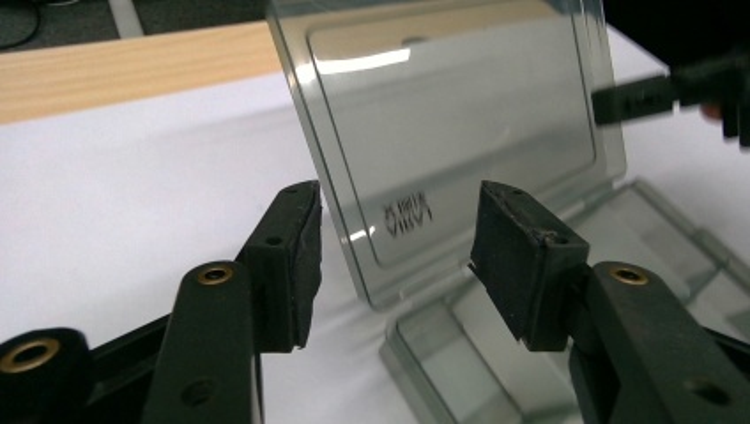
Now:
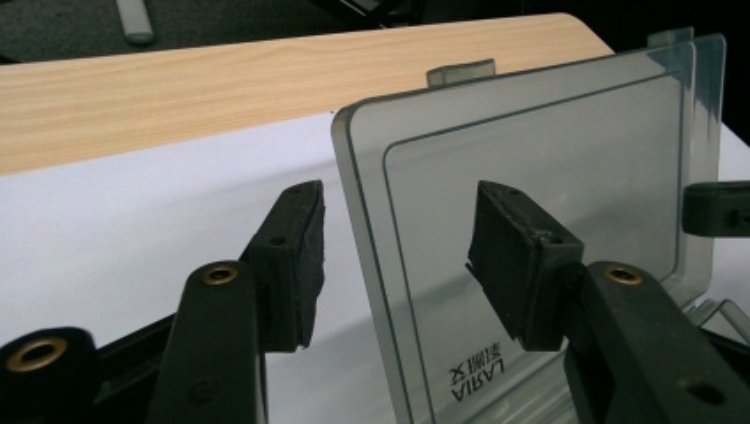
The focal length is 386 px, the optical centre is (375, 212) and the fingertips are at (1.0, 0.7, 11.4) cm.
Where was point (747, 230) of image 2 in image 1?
[640, 111]
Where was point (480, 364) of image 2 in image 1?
[409, 208]
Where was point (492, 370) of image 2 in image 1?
[421, 217]
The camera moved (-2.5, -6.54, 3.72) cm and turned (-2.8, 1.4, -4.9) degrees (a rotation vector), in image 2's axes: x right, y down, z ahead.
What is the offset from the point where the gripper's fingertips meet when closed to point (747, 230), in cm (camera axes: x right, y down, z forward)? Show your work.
In image 1: (640, 111)
Lens distortion: small
Without the rotation = (640, 111) rotated by (2.8, -1.4, 4.9) degrees = (638, 115)
Parallax in y = 115 - 230 = -115 px
Pixels from centre = 115 - 212 = -97 px
Depth = (focal length * move down - pixels from centre * move ahead) / parallax = (386 * (-6.54) - (-97) * 3.72) / (-115) = (-2524.44 - (-360.84)) / (-115) = -2163.6 / (-115) = 18.8 cm
Right of the camera ~ 18.3 cm
Down from the camera ~ 0.9 cm
From the fingertips = (right, down, depth) - fingertips = (18.3, 0.9, 18.8) - (1.0, 0.7, 11.4) = (17.3, 0.2, 7.4) cm
Between the fingers? no
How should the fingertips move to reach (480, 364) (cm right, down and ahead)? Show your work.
In image 1: (409, 208)
Lens distortion: small
Without the rotation = (409, 208) rotated by (2.8, -1.4, 4.9) degrees = (401, 192)
Parallax in y = 192 - 364 = -172 px
Pixels from centre = 192 - 212 = -20 px
Depth = (focal length * move down - pixels from centre * move ahead) / parallax = (386 * (-6.54) - (-20) * 3.72) / (-172) = (-2524.44 - (-74.4)) / (-172) = -2450.04 / (-172) = 14.2 cm
Right of the camera = (x - centre x) * depth / focal length = (480 - 375) * 14.2 / 386 = 3.9 cm
Down from the camera = (y - centre y) * depth / focal length = (364 - 212) * 14.2 / 386 = 5.6 cm
From the fingertips = (right, down, depth) - fingertips = (3.9, 5.6, 14.2) - (1.0, 0.7, 11.4) = (2.9, 4.9, 2.8) cm
Between the fingers? no
